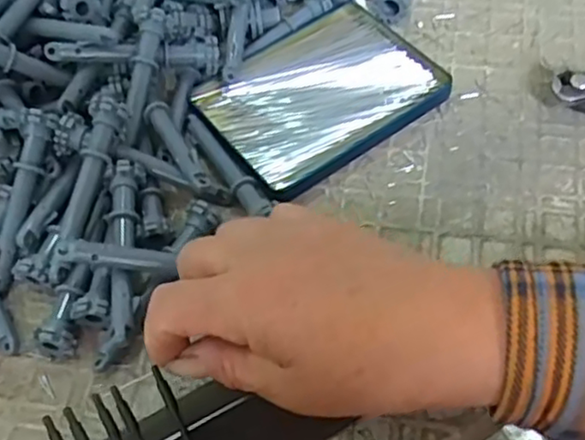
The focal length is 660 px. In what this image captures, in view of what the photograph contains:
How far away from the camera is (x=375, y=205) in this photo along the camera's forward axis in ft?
1.144

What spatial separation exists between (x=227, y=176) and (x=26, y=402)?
0.149m

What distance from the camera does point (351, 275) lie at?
9.03 inches

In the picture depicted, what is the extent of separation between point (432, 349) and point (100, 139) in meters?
0.207

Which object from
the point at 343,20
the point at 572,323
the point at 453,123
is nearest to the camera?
the point at 572,323

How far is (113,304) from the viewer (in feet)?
1.004

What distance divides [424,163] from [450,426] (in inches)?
5.71

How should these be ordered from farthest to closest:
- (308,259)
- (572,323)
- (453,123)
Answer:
1. (453,123)
2. (308,259)
3. (572,323)

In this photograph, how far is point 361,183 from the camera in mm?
357

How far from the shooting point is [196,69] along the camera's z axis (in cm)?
39.8

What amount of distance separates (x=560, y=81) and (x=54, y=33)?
28.7cm

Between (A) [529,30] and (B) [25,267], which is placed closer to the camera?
(B) [25,267]

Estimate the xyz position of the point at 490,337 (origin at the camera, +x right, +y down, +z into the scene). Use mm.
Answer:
(65, 39, 215)

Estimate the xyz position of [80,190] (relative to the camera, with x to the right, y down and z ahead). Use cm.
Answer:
(-10.6, -1.5, 33.1)

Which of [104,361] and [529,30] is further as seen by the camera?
[529,30]

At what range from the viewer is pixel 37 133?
1.113 ft

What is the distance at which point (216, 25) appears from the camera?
0.413m

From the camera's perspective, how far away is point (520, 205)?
34.2 centimetres

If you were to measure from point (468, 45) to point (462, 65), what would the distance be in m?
0.018

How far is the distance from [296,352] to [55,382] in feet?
0.477

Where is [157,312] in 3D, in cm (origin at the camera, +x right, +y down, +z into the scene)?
(-5.0, 3.5, 24.3)

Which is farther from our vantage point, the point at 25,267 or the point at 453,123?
the point at 453,123

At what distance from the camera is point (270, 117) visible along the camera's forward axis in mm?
384
